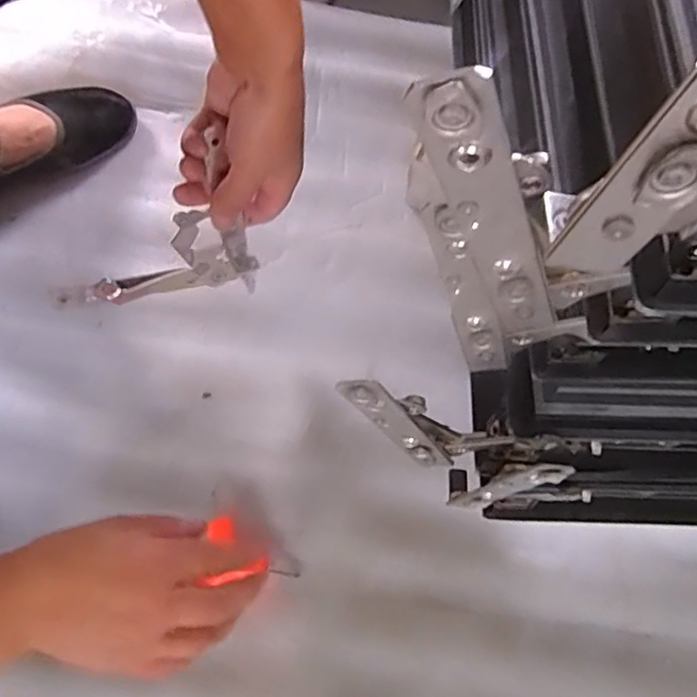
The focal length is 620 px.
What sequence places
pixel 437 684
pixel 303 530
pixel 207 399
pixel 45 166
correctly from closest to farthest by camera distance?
pixel 437 684, pixel 303 530, pixel 207 399, pixel 45 166

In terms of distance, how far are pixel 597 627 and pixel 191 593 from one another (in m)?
0.300

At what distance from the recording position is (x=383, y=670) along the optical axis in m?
0.421

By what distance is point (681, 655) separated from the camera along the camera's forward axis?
0.459 metres

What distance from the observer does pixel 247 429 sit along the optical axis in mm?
520

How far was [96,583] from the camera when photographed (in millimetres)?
353

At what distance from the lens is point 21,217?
60.6 centimetres

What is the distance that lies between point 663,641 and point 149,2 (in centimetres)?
76.3

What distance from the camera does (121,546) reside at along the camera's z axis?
0.370 metres

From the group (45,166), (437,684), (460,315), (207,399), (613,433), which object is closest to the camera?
(460,315)

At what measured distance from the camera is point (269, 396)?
1.728ft

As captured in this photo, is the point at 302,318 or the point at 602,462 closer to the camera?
the point at 602,462

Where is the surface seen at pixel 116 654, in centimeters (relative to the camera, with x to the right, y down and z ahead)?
(-13.4, 17.7, 36.2)

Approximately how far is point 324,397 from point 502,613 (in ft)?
0.695

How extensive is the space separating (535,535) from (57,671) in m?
0.368

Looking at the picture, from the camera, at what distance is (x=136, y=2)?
26.13 inches

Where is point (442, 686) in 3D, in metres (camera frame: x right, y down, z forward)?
(0.064, 0.231, 0.428)

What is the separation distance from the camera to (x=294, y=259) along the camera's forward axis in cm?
58.2

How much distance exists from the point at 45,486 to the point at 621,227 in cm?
49.6

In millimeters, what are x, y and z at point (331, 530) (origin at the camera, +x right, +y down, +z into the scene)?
(-13, 137, 471)

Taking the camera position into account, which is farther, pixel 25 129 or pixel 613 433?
pixel 25 129

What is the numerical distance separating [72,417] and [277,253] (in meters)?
0.230

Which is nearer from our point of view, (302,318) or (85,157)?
(302,318)
